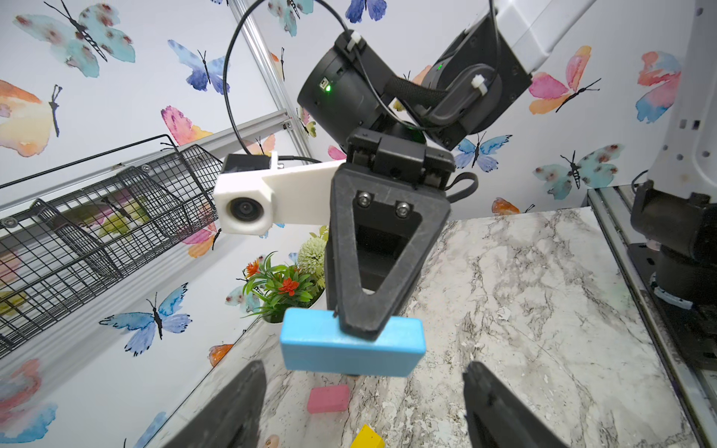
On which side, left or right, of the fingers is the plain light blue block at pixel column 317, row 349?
The answer is left.
